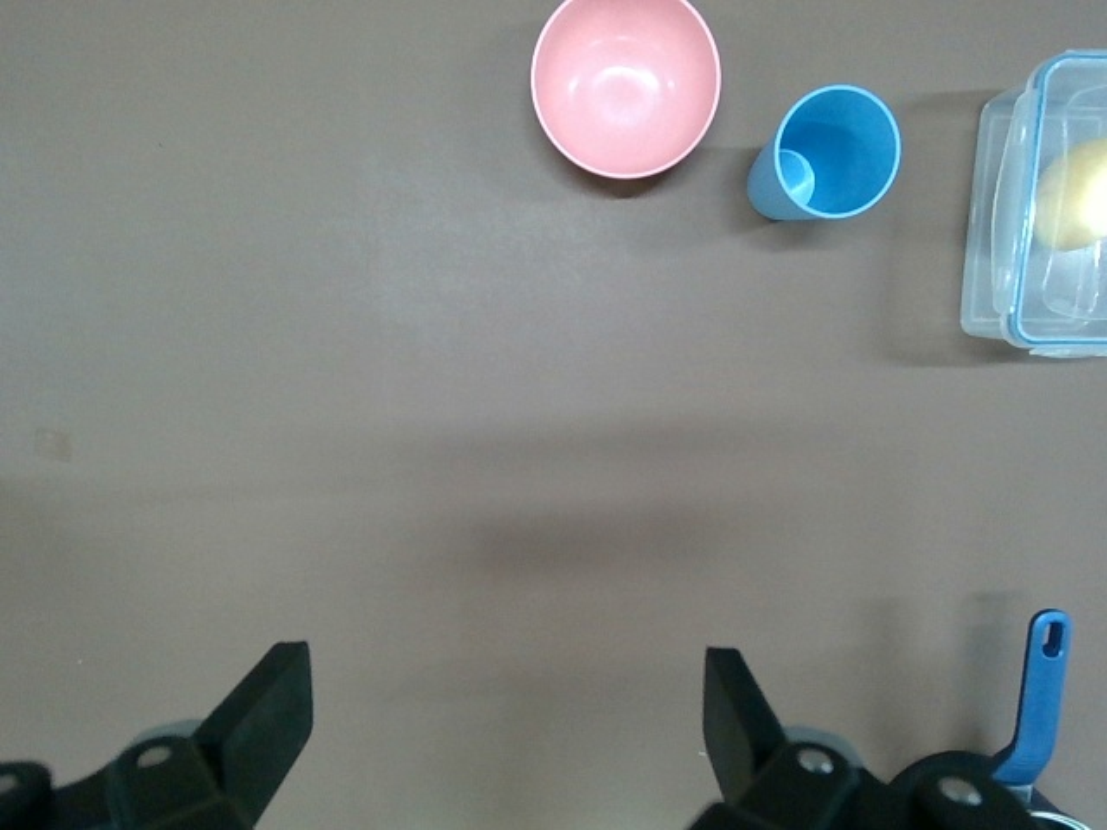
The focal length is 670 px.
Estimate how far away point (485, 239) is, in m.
0.54
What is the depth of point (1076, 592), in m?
0.59
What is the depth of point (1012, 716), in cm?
60.9
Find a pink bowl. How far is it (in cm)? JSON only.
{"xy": [627, 82], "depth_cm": 51.0}
